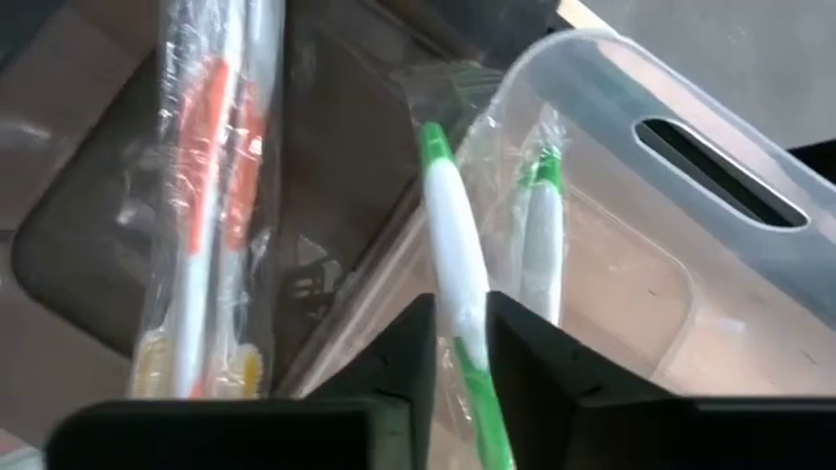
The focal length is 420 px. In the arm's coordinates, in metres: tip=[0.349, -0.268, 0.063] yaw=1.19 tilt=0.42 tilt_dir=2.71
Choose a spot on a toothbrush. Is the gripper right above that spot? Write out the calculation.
Toothbrush: pixel (453, 236)
Where the gripper would land: (459, 305)
Offset right in the picture ≈ -0.001 m
Offset up in the picture ≈ 0.019 m
Picture right, in the arm's axes = (cos(yaw), sin(yaw)) = (cos(1.19), sin(1.19)) = (0.372, 0.928)
Picture up, in the arm's axes = (-sin(yaw), cos(yaw)) = (-0.928, 0.372)
Move = offset right × picture right + offset up × picture up = -0.001 × (0.372, 0.928) + 0.019 × (-0.928, 0.372) = (-0.018, 0.006) m
Goal = tip + move = (0.349, -0.268) + (-0.018, 0.006) = (0.331, -0.262) m
Length of the move = √((-0.018)² + 0.006²) = 0.019 m
Lined up (within 0.02 m)? 0.019 < 0.02, so yes
